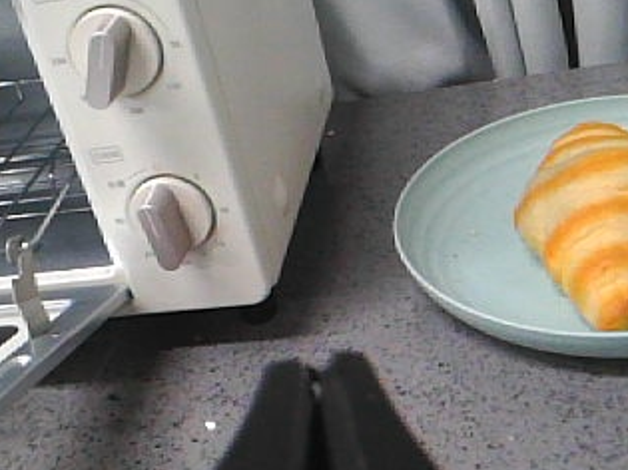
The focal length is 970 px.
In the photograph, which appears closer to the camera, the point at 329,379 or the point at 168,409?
the point at 329,379

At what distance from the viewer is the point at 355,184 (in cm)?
55.8

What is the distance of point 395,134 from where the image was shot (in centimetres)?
59.7

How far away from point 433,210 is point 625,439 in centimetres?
16.5

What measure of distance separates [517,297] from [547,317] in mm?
20

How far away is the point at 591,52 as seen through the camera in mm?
642

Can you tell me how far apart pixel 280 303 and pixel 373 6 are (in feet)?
0.906

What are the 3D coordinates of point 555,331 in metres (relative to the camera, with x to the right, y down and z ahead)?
(0.090, 0.036, 0.368)

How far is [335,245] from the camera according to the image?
507mm

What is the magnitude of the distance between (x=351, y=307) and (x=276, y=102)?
103 mm

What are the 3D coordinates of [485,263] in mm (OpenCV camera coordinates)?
(80, 13, 455)

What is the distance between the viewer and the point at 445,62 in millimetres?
676

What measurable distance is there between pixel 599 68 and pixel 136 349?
13.51 inches

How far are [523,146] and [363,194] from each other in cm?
9.2

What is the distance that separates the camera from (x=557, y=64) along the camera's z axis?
65.0cm

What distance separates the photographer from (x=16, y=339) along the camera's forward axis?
40.2 cm

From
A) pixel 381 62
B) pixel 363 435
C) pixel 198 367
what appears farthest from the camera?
pixel 381 62

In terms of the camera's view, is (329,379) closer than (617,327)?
Yes

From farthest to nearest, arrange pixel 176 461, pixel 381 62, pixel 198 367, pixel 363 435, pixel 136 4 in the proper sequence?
pixel 381 62
pixel 198 367
pixel 176 461
pixel 136 4
pixel 363 435

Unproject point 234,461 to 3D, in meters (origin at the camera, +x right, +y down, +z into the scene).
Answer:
(-0.007, 0.020, 0.090)

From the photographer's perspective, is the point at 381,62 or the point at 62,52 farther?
the point at 381,62

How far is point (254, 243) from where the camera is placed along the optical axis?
1.354ft

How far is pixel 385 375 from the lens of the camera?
0.411 meters
